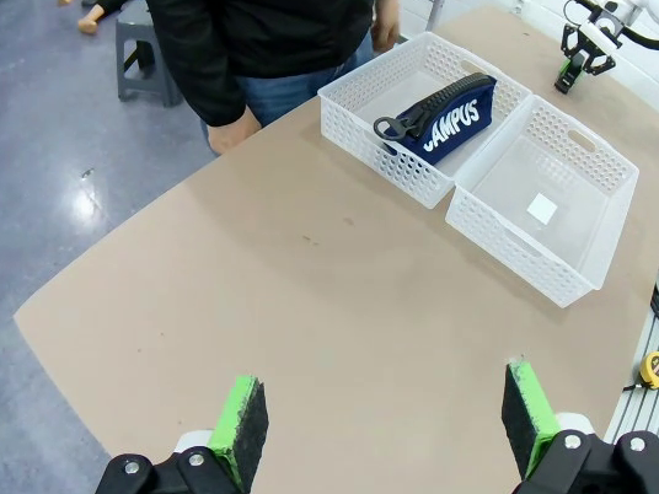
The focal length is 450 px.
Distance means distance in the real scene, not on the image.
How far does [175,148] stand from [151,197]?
0.27 meters

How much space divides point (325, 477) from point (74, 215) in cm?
152.1

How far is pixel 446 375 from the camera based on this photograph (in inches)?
17.45

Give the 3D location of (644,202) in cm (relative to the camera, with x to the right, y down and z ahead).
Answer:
(55.2, -7.6, 64.2)

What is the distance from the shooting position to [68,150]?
166.0 centimetres

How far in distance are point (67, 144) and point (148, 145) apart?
1.293 feet

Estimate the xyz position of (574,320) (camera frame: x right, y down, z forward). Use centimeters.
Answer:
(30.7, 9.4, 49.7)

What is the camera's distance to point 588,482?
87mm

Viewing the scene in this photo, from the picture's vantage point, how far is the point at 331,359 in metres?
0.44

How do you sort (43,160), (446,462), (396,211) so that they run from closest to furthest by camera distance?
(446,462), (396,211), (43,160)

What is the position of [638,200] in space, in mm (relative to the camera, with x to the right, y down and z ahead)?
(537, -78, 641)

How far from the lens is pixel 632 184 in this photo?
54.5 centimetres

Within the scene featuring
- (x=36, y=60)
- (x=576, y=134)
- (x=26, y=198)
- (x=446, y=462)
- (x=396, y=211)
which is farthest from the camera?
(x=36, y=60)

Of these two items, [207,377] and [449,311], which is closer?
[207,377]

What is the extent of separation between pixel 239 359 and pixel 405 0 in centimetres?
242.4

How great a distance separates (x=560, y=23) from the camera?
5.419 feet

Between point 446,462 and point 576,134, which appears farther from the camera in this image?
point 576,134

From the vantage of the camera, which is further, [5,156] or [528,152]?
[5,156]

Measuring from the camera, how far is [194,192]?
1.737 ft

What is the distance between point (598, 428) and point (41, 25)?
318.2 centimetres

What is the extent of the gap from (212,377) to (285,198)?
23.5 centimetres

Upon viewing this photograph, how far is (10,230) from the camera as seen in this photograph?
1.42m

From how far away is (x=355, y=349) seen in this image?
1.470 ft
